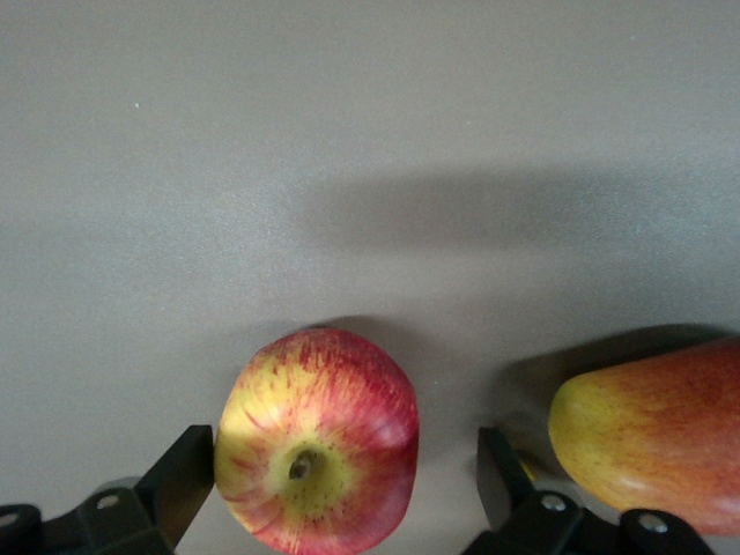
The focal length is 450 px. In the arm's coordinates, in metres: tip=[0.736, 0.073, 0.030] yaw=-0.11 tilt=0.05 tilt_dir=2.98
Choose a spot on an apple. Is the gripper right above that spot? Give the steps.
Apple: pixel (319, 438)
Where the gripper would land: (345, 451)
Error right in the image ≈ -0.004 m
Error up in the image ≈ 0.018 m
Image right, in the arm's axes = (cos(yaw), sin(yaw)) = (cos(-0.11), sin(-0.11)) = (0.994, -0.110)
Image up, in the arm's axes = (-sin(yaw), cos(yaw)) = (0.110, 0.994)
Move = error right × image right + error up × image up = -0.004 × (0.994, -0.110) + 0.018 × (0.110, 0.994) = (-0.002, 0.018) m
Goal = tip + move = (0.736, 0.073) + (-0.002, 0.018) = (0.734, 0.091) m
Distance to move = √((-0.002)² + 0.018²) = 0.018 m
Lined up (within 0.02 m)? 0.018 < 0.02, so yes
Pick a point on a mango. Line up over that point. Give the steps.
Mango: pixel (655, 431)
Where the gripper would land: (345, 451)
Error right in the image ≈ 0.103 m
Error up in the image ≈ 0.013 m
Image right, in the arm's axes = (cos(yaw), sin(yaw)) = (cos(-0.11), sin(-0.11)) = (0.994, -0.110)
Image up, in the arm's axes = (-sin(yaw), cos(yaw)) = (0.110, 0.994)
Move = error right × image right + error up × image up = 0.103 × (0.994, -0.110) + 0.013 × (0.110, 0.994) = (0.104, 0.002) m
Goal = tip + move = (0.736, 0.073) + (0.104, 0.002) = (0.840, 0.075) m
Distance to move = √(0.104² + 0.002²) = 0.104 m
Lined up to begin with (within 0.02 m)? 0.104 ≥ 0.02, so no
